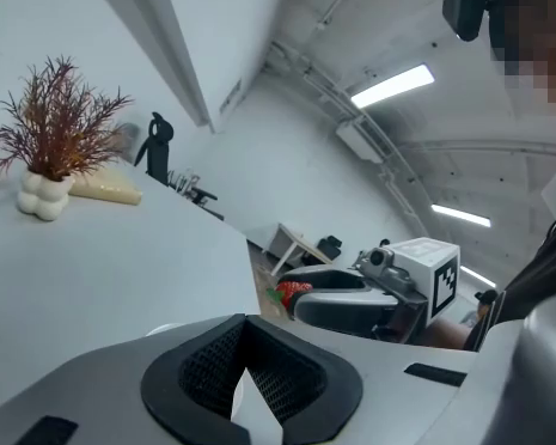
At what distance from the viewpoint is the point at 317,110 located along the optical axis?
3280 millimetres

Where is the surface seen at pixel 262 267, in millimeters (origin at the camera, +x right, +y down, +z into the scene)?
(-250, 761, 3001)

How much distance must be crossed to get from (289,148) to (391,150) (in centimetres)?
190.4

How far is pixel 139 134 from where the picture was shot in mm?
1009

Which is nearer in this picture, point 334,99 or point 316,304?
point 316,304

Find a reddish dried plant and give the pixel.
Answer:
(52, 126)

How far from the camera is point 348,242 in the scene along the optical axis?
13.969 feet

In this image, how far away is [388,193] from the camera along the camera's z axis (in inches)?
165.84

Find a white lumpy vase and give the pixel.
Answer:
(43, 195)

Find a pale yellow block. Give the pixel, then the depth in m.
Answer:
(108, 193), 0.338 m

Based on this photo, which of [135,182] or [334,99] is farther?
[334,99]

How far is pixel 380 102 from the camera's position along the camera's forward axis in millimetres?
2521

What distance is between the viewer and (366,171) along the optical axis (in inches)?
153.60

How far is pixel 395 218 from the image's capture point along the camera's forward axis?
4471 millimetres

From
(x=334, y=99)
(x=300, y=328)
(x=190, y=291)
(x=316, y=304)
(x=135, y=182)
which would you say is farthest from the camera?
(x=334, y=99)

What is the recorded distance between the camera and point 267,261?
11.263 ft

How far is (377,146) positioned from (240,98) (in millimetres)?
2554

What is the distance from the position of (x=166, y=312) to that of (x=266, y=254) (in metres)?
3.561

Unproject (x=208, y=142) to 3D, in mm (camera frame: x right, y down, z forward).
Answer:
(-1200, -1452, 2933)

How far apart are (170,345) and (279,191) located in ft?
11.572

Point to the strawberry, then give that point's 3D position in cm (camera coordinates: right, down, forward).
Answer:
(292, 288), at (1.4, 6.0, 15.9)
